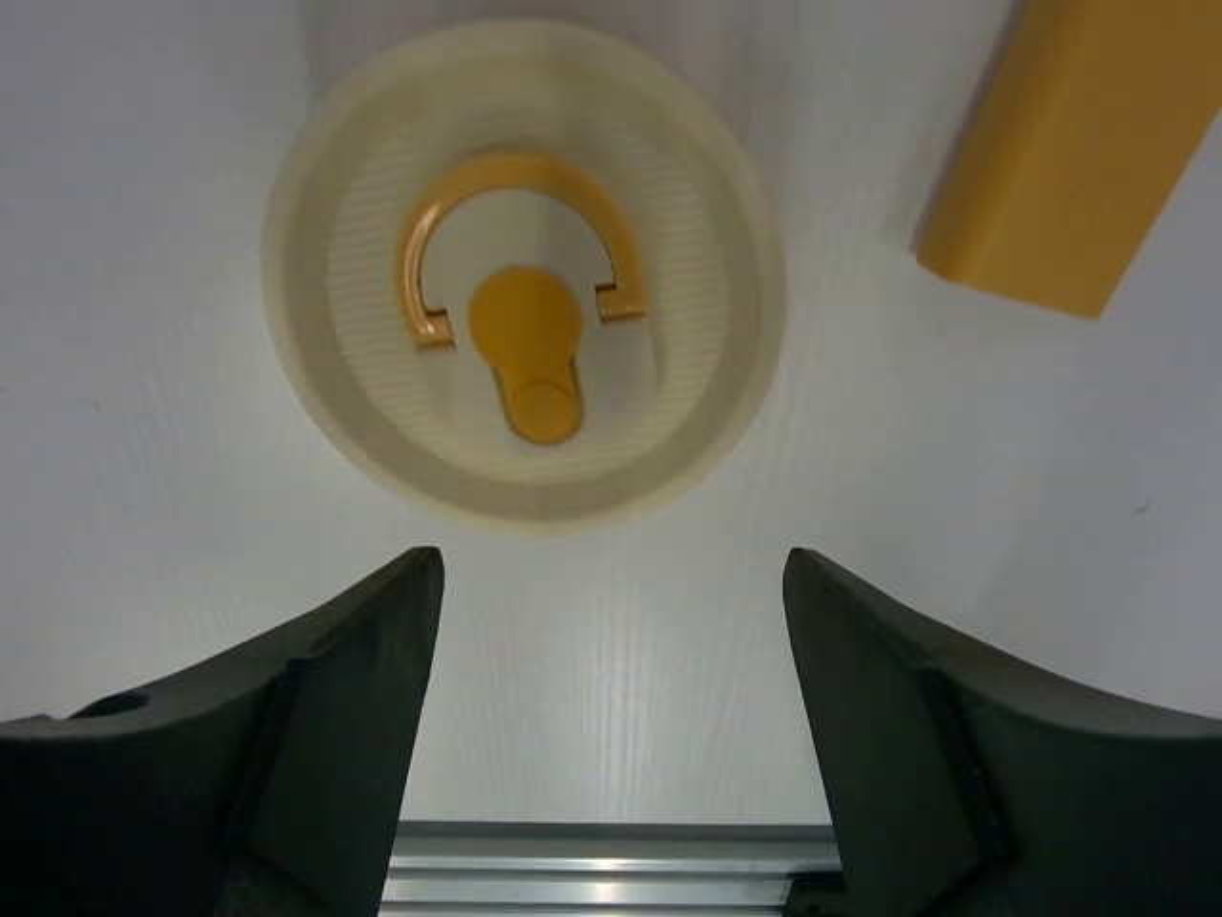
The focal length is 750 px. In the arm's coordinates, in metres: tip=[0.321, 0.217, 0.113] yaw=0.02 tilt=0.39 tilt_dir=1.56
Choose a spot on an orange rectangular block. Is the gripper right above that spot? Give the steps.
Orange rectangular block: pixel (1100, 104)
Spot straight below the gripper: (609, 471)
Gap right in the image ≈ 0.122 m
Gap up in the image ≈ 0.080 m
Image right, in the arm's axes = (cos(yaw), sin(yaw)) = (cos(0.02), sin(0.02)) = (1.000, 0.020)
Image up, in the arm's axes = (-sin(yaw), cos(yaw)) = (-0.020, 1.000)
Move = gap right * image right + gap up * image up = 0.122 * (1.000, 0.020) + 0.080 * (-0.020, 1.000) = (0.120, 0.082) m
Target = tip + move = (0.321, 0.217) + (0.120, 0.082) = (0.441, 0.299) m
Length of the move = sqrt(0.120^2 + 0.082^2) = 0.145 m
Lined up (within 0.02 m)? 0.145 >= 0.02, so no
